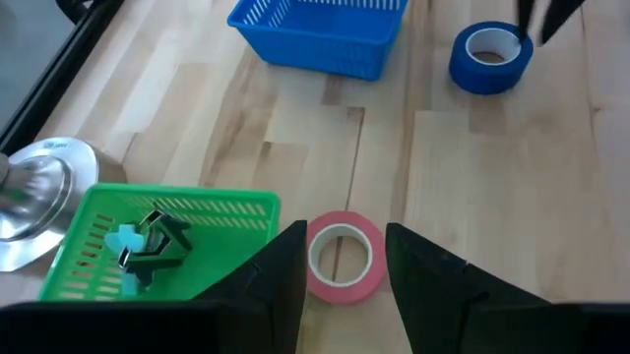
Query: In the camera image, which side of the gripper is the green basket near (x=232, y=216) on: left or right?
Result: left
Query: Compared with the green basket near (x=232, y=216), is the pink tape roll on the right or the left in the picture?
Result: right
